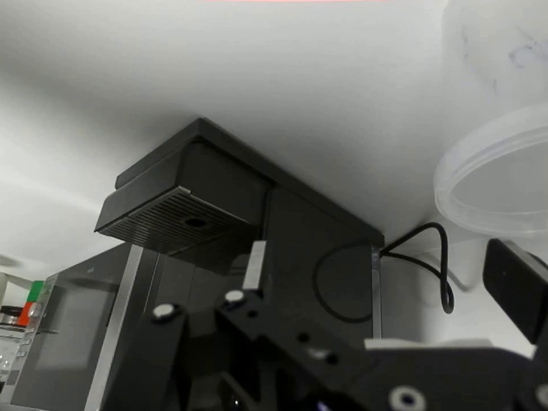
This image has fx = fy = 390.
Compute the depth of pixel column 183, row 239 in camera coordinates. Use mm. The camera is 429 mm from pixel column 183, row 239.
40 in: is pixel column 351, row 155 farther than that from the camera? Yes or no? no
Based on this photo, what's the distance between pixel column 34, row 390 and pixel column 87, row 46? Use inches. I get 24 in.
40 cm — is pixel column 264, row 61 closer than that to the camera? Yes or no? yes
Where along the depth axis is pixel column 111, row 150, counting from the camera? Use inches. I'd say 17 in.
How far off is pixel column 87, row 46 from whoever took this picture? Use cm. About 31 cm from the camera.
